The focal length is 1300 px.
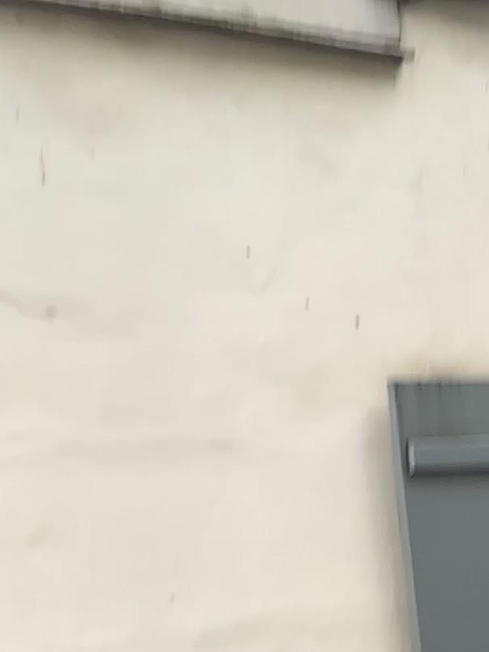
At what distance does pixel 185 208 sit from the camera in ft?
10.9

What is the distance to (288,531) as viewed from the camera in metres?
3.23

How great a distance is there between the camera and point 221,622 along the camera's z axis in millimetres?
3094

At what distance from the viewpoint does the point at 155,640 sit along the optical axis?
3.01m

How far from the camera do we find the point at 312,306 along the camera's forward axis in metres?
3.40

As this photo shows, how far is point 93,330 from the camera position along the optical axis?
3126 millimetres

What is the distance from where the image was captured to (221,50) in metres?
3.46

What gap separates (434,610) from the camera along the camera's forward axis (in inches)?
129

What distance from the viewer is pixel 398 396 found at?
339cm
